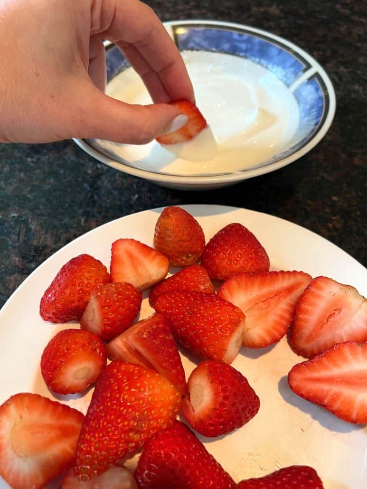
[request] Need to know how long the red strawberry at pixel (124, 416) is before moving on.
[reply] I'd guess 5.7cm.
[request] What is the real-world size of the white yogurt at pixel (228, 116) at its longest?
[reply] About 12.9cm, I think.
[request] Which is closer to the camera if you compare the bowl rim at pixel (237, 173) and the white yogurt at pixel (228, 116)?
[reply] The bowl rim is in front.
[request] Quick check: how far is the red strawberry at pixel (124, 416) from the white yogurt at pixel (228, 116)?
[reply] It's about 21.8cm.
